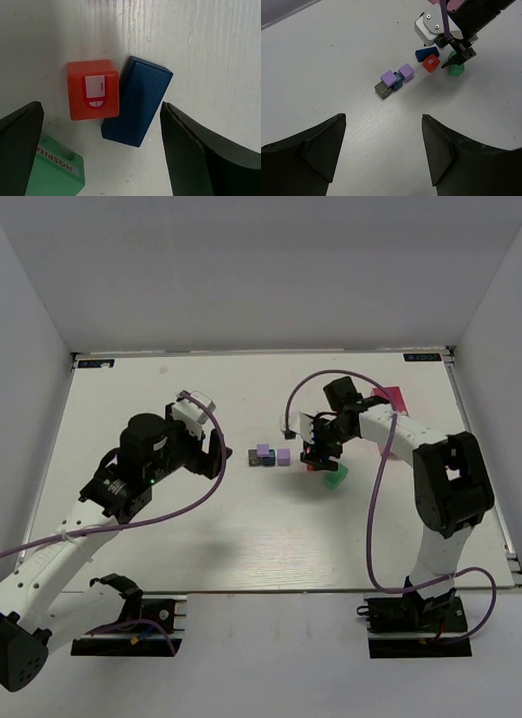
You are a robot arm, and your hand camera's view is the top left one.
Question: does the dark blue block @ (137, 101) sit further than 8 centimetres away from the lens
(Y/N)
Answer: Y

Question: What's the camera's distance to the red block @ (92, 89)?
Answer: It's roughly 0.154 metres from the lens.

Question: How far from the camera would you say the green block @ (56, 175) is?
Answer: Close to 0.172 metres.

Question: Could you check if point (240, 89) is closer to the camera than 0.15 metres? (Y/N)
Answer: N

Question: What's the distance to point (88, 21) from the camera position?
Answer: Approximately 0.167 metres.

